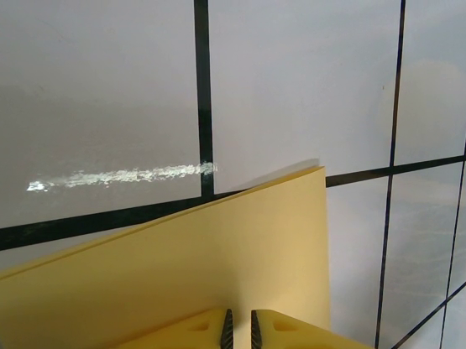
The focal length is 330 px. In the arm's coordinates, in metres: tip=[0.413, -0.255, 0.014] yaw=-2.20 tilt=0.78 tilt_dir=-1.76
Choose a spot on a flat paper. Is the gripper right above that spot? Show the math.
Flat paper: at (180, 268)
Spot straight below the gripper: (233, 319)
Error right in the picture ≈ -0.018 m
Error up in the picture ≈ 0.019 m
Picture right, in the arm's axes = (cos(yaw), sin(yaw)) = (cos(-2.20), sin(-2.20)) = (-0.589, -0.808)
Picture up, in the arm's axes = (-sin(yaw), cos(yaw)) = (0.808, -0.589)
Move = error right * picture right + error up * picture up = -0.018 * (-0.589, -0.808) + 0.019 * (0.808, -0.589) = (0.026, 0.003) m
Goal = tip + move = (0.413, -0.255) + (0.026, 0.003) = (0.439, -0.252) m
Distance to move = sqrt(0.026^2 + 0.003^2) = 0.026 m
Lined up (within 0.02 m)? 0.026 >= 0.02, so no
